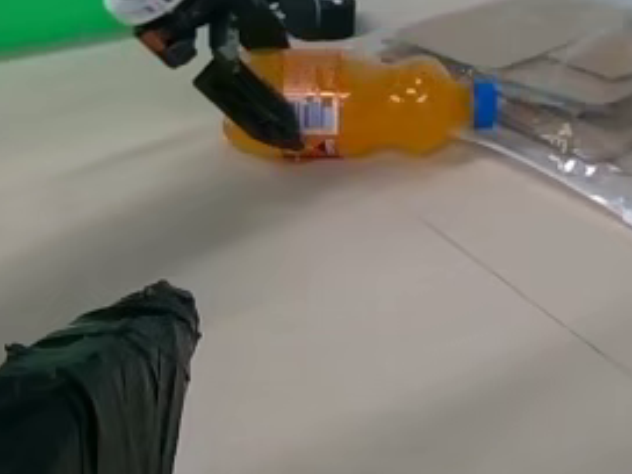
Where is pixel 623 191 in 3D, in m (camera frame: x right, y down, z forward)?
(0.161, -0.023, 0.463)

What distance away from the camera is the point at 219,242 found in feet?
1.460

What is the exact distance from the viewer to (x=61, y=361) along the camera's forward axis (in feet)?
0.259

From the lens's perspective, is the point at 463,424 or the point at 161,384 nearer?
the point at 161,384

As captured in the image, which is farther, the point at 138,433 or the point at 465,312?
the point at 465,312

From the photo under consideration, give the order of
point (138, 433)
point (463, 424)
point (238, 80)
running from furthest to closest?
point (238, 80)
point (463, 424)
point (138, 433)

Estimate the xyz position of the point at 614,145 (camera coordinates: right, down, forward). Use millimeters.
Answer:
(166, -50, 493)

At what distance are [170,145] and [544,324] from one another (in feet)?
0.819

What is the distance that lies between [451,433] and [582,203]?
0.190m

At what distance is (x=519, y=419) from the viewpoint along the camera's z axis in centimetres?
33.8

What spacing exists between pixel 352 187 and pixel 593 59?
182 millimetres

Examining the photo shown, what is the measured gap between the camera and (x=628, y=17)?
60.8cm

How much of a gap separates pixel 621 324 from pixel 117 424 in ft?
1.120

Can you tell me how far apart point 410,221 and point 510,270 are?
2.44 inches

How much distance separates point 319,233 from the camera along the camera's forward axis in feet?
1.480

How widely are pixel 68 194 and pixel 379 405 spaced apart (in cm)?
22.3

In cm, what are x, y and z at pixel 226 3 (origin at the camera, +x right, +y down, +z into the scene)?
(-4.3, -11.5, 45.9)

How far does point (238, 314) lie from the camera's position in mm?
397

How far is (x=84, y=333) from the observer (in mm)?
87

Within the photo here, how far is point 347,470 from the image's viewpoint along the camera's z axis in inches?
12.52

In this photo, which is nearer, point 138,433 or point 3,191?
point 138,433

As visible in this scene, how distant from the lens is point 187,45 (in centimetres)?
47.1

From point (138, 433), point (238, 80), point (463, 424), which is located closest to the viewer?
point (138, 433)
